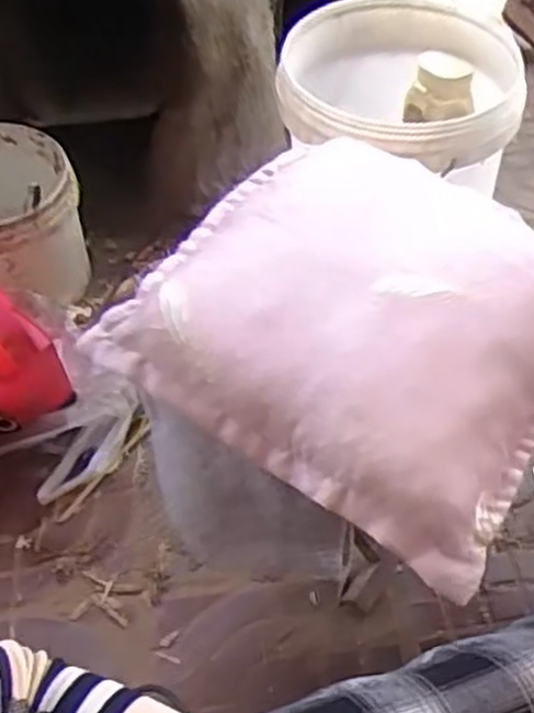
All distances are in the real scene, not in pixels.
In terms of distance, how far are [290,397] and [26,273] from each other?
0.612 m

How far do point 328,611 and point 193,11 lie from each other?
80.8 cm

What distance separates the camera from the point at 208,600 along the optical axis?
3.286 ft

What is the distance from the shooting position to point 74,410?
111.2 cm

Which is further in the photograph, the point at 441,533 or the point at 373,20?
the point at 373,20

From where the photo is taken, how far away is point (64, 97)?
1279 mm

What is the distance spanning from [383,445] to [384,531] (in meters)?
0.075

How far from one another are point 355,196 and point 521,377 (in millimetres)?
262

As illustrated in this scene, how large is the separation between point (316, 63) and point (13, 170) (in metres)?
0.459

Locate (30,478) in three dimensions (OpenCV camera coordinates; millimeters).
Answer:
(-305, 162, 1107)

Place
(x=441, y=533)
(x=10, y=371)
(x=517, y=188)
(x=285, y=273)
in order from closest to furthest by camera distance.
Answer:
1. (x=441, y=533)
2. (x=285, y=273)
3. (x=10, y=371)
4. (x=517, y=188)

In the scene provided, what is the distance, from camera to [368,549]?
39.07 inches

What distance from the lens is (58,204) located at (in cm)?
118.7

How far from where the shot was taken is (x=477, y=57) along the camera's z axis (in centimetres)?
118.4

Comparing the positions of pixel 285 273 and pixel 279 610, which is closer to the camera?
pixel 285 273

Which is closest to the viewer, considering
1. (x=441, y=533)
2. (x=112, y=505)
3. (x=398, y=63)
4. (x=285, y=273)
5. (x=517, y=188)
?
(x=441, y=533)

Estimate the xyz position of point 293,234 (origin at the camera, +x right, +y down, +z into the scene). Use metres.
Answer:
(0.028, -0.115, 0.828)

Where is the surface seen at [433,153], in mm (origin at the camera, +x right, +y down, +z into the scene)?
(199, -237, 1007)

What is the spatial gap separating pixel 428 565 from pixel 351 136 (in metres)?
0.527

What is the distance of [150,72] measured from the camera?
1248 mm

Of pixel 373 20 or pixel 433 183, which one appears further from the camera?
pixel 373 20

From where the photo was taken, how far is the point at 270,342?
739 millimetres

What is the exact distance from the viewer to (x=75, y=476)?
3.456 ft
